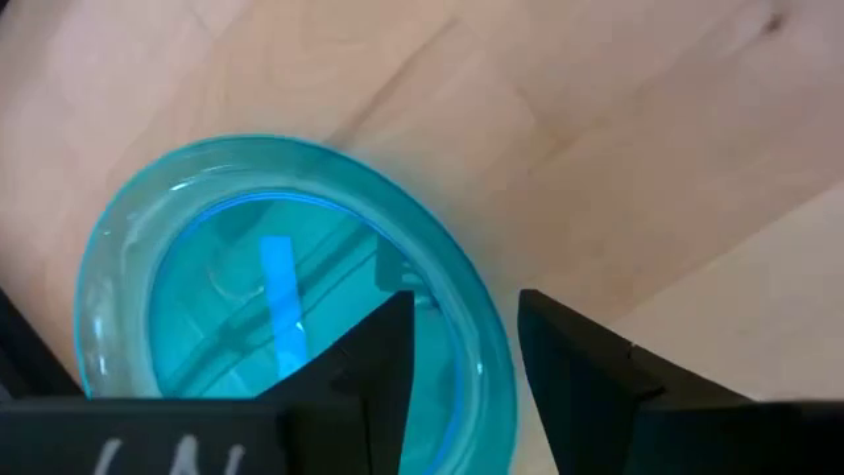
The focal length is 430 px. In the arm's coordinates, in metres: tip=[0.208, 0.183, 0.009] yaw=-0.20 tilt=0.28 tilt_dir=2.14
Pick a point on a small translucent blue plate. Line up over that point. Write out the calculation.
Small translucent blue plate: at (264, 290)
Going straight down, the gripper lands at: (471, 296)
Error right in the picture ≈ -0.069 m
Error up in the picture ≈ -0.002 m
Picture right, in the arm's axes = (cos(yaw), sin(yaw)) = (cos(-0.20), sin(-0.20)) = (0.980, -0.199)
Picture up, in the arm's axes = (-sin(yaw), cos(yaw)) = (0.199, 0.980)
Move = error right * picture right + error up * picture up = -0.069 * (0.980, -0.199) + (-0.002) * (0.199, 0.980) = (-0.068, 0.012) m
New position = tip + move = (0.208, 0.183) + (-0.068, 0.012) = (0.140, 0.195) m
Distance to move = sqrt((-0.068)^2 + 0.012^2) = 0.069 m
Already lined up (within 0.02 m)? 0.069 >= 0.02, so no
